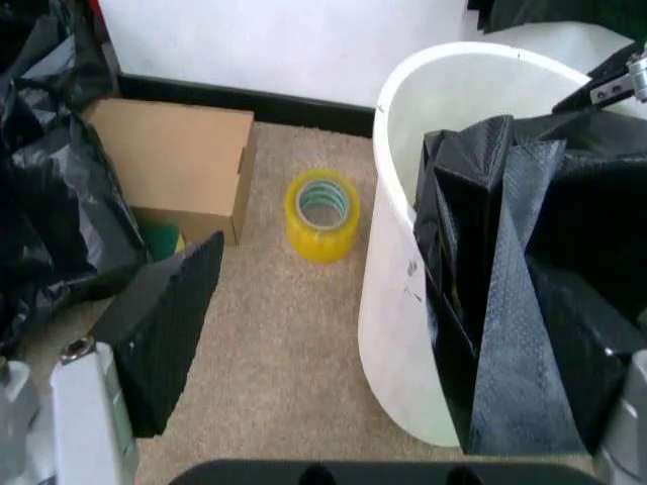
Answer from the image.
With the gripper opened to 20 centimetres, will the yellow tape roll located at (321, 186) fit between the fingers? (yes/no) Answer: yes
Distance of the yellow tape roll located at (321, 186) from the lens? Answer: ~56.2 centimetres
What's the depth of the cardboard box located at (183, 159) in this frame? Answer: ~53.2 centimetres
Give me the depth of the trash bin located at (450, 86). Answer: ~34.2 centimetres
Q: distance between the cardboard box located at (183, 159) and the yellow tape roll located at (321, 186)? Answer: ~22.9 centimetres
